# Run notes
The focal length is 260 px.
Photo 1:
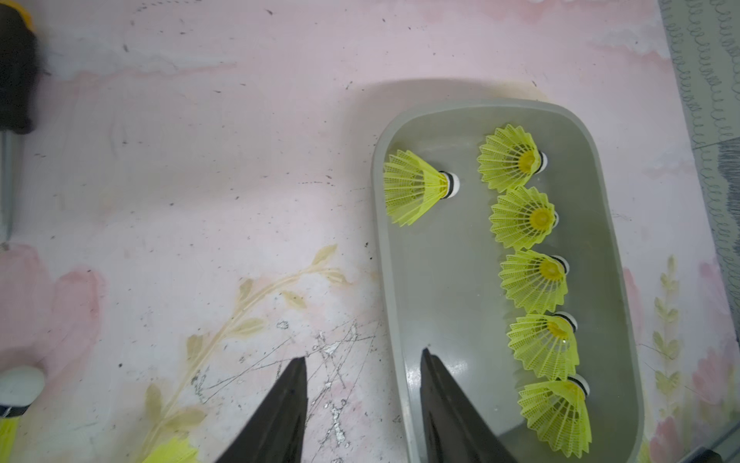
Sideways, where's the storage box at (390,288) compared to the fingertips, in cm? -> 2.0 to the right
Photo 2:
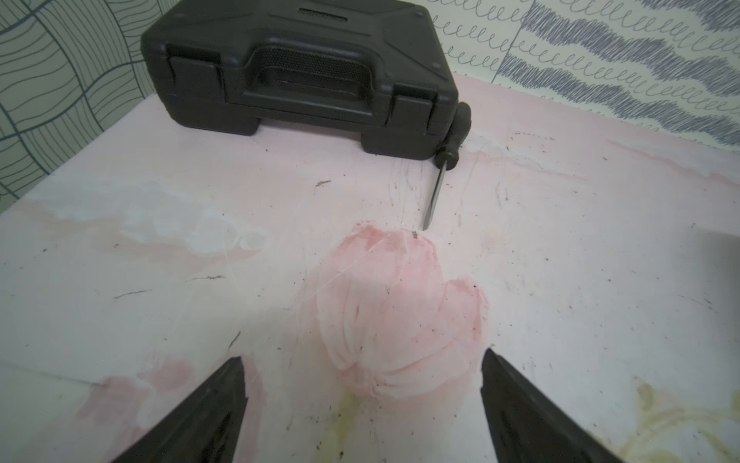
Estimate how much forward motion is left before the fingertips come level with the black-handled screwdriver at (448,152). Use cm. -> 17.1
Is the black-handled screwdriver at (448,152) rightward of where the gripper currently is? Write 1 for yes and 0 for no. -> 1
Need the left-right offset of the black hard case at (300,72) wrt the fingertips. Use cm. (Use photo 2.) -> 5.1 to the left
